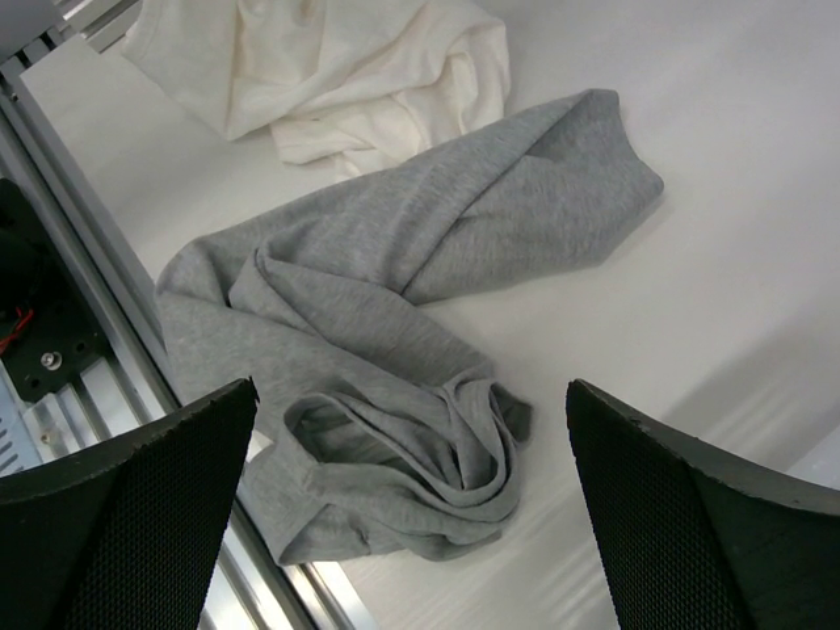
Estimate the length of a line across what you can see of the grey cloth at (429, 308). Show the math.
True size ≈ 23.0 cm
Opposite edges: (377, 174), (510, 517)
Size in the image = √((510 - 377)² + (517 - 174)²) = 368 px
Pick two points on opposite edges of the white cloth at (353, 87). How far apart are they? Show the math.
True size ≈ 25.7 cm
Opposite edges: (160, 87), (508, 87)
Size in the image = 508 - 160 = 348 px
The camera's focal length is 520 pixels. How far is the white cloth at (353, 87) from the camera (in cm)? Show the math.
Distance = focal length · true size / size in the image = 520 · 25.7 / 348 = 38.4 cm
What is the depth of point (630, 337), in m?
0.317
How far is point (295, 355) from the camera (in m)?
0.303
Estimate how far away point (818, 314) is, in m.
0.303
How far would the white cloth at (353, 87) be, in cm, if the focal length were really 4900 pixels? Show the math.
Distance = focal length · true size / size in the image = 4900 · 25.7 / 348 = 361.9 cm
